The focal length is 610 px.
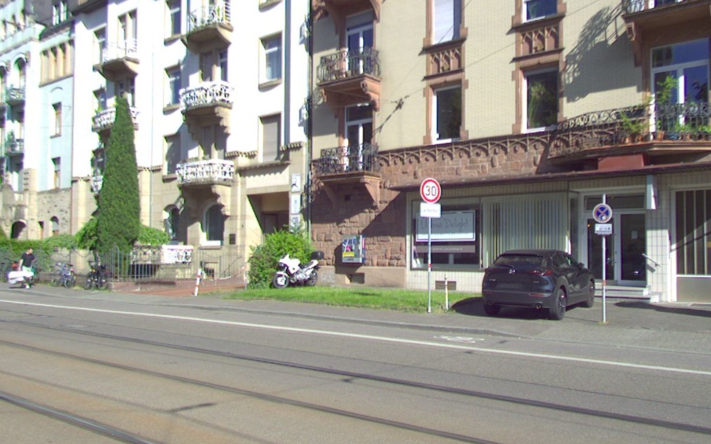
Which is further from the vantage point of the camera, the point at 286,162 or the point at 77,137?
the point at 77,137

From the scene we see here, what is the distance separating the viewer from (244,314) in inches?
648

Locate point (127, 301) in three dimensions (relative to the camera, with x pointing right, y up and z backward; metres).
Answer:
(-7.55, -2.57, -20.50)

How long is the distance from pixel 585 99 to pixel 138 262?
20.6 metres

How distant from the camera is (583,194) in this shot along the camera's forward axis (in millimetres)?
18655

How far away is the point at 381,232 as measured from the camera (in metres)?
22.8

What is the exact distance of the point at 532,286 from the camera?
13130 mm

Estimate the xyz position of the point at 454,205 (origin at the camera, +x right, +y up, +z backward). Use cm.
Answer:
(358, 57, -2180)

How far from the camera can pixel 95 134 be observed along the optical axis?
36718 millimetres

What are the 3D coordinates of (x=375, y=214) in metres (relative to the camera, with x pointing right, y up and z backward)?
(0.76, 0.30, -23.06)

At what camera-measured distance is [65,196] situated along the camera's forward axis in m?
38.5

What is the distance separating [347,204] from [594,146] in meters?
9.70

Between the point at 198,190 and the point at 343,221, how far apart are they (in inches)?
349

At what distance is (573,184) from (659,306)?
174 inches

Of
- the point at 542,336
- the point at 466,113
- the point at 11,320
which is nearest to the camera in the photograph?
the point at 542,336

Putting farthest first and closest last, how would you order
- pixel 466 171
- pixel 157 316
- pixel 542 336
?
pixel 466 171 > pixel 157 316 > pixel 542 336

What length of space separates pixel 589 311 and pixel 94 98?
3250 cm

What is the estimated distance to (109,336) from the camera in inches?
437

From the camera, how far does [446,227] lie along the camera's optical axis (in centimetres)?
2093

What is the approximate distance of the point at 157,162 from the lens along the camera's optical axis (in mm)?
32487

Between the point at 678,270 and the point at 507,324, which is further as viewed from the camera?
the point at 678,270

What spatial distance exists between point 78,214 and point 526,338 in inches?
1271

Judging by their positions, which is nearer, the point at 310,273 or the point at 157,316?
the point at 157,316
